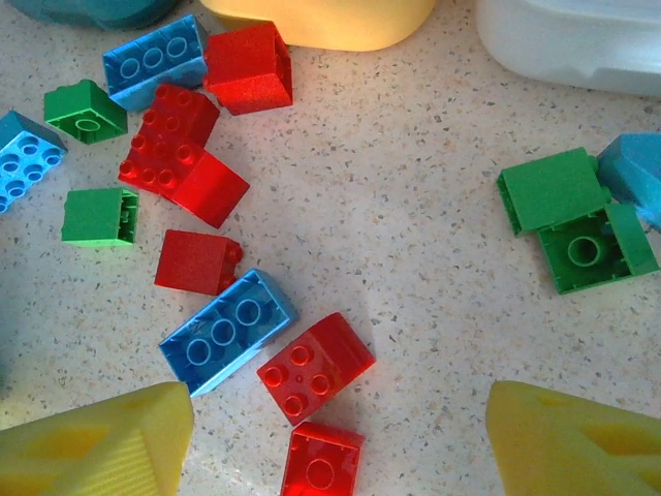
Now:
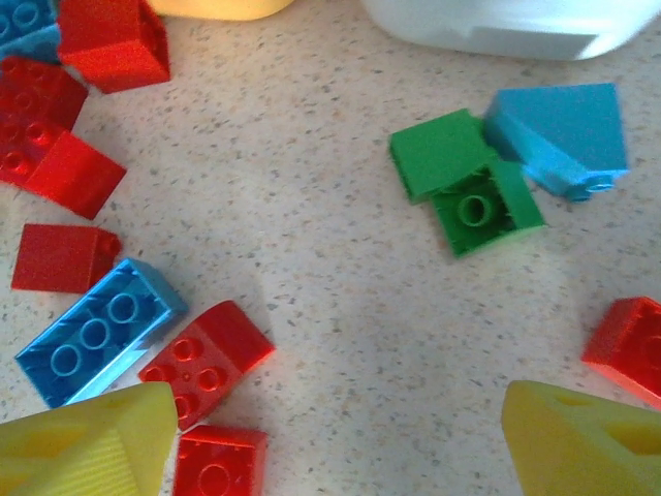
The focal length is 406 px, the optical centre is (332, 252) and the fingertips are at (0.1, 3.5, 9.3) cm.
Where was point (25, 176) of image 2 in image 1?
[173, 190]
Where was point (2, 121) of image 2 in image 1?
[155, 140]
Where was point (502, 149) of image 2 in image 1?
[617, 189]
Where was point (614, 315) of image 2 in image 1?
out of view
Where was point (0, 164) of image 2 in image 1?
[152, 178]
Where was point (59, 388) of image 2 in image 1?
[188, 374]
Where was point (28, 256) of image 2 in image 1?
[167, 258]
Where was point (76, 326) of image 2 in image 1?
[206, 322]
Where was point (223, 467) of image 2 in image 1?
[328, 463]
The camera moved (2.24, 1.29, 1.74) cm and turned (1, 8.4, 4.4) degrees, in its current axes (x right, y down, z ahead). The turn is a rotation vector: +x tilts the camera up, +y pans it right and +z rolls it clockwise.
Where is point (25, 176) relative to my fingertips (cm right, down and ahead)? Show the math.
Same point in image 1: (173, 190)
Lens distortion: small
With the camera's turn undone = (173, 190) rotated by (-1, -8.4, -4.4) degrees = (96, 209)
Shift in x = 96 - 25 = 71 px
Pixels from centre = 96 - 332 = -236 px
Depth = (focal length * move right - pixels from centre * move ahead) / shift = (406 * 2.24 - (-236) * 1.74) / 71 = (909.44 - (-410.64)) / 71 = 1320.08 / 71 = 18.6 cm
Right of the camera ~ -14.3 cm
Down from the camera ~ -3.5 cm
Offset = (right, down, depth) - fingertips = (-14.3, -3.5, 18.6) - (0.1, 3.5, 9.3) = (-14.4, -7.0, 9.3) cm
Between the fingers? no
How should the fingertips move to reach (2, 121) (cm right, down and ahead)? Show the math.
Same point in image 1: (155, 140)
Lens distortion: small
With the camera's turn undone = (155, 140) rotated by (-1, -8.4, -4.4) degrees = (71, 156)
Shift in x = 71 - 2 = 69 px
Pixels from centre = 71 - 332 = -261 px
Depth = (focal length * move right - pixels from centre * move ahead) / shift = (406 * 2.24 - (-261) * 1.74) / 69 = (909.44 - (-454.14)) / 69 = 1363.58 / 69 = 19.8 cm
Right of the camera ~ -16.3 cm
Down from the camera ~ -6.4 cm
Offset = (right, down, depth) - fingertips = (-16.3, -6.4, 19.8) - (0.1, 3.5, 9.3) = (-16.4, -9.9, 10.5) cm
Between the fingers? no
